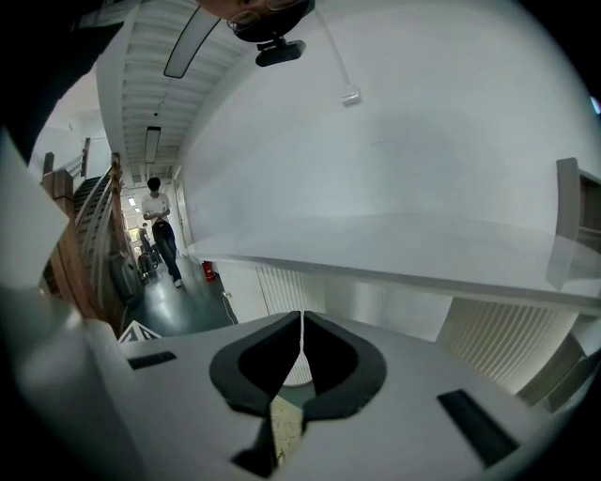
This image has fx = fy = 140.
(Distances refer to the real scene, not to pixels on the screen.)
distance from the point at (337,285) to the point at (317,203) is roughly 45.6 centimetres
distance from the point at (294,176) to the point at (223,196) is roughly 89.3 centimetres
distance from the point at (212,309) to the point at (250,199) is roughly 119.4 centimetres
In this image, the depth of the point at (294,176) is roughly 75.0 centimetres.
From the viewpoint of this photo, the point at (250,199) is 103.0 centimetres away.
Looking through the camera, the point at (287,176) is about 77.5 centimetres away.
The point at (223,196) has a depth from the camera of 127.0 centimetres.
